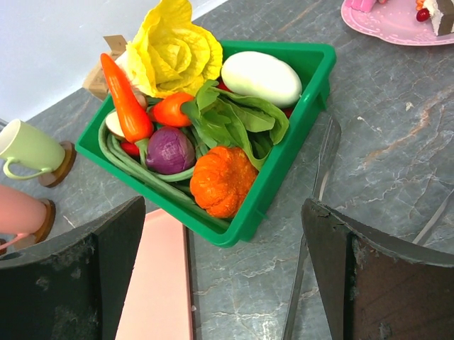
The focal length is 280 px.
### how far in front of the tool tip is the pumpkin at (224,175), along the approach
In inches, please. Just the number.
3.7

